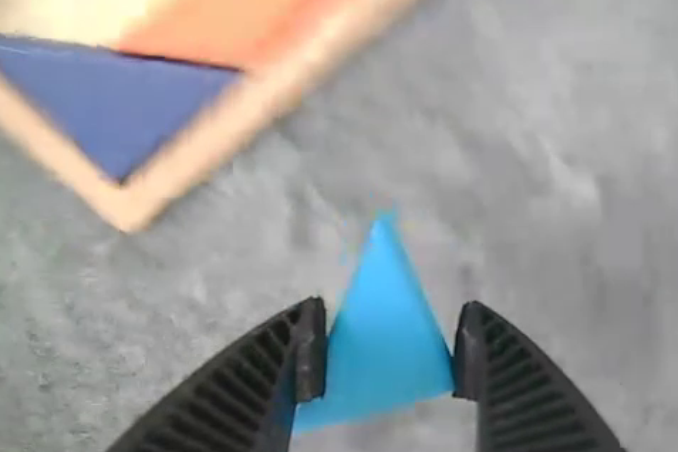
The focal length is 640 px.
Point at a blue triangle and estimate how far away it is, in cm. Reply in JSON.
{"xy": [115, 103], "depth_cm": 16.5}
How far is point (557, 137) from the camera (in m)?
0.178
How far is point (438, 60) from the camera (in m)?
0.168
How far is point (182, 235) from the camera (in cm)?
18.9
